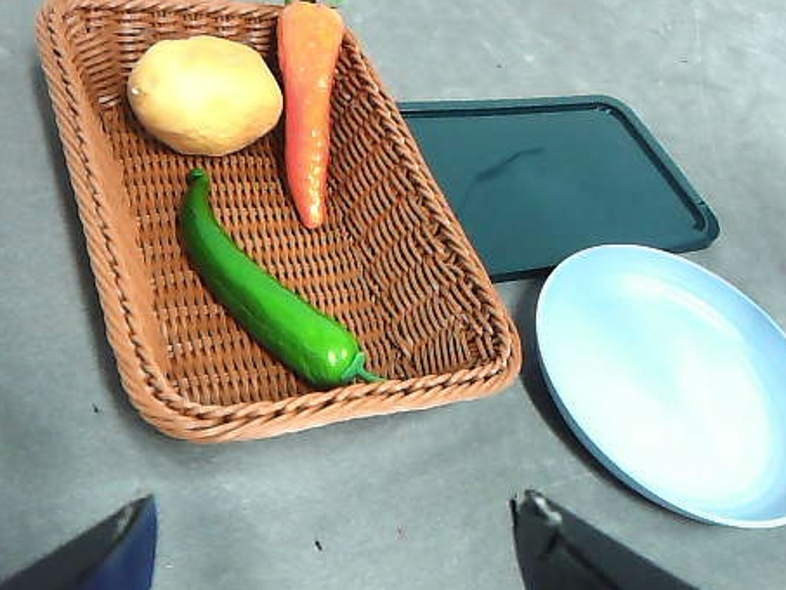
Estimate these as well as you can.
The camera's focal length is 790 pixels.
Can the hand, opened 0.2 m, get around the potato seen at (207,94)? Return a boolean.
true
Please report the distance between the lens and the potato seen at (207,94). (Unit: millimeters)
about 422 mm
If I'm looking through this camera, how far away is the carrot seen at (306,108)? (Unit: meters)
about 0.457 m
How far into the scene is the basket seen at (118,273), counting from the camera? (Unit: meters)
about 0.343 m
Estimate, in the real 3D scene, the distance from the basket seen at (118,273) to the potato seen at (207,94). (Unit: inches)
about 5.2 in
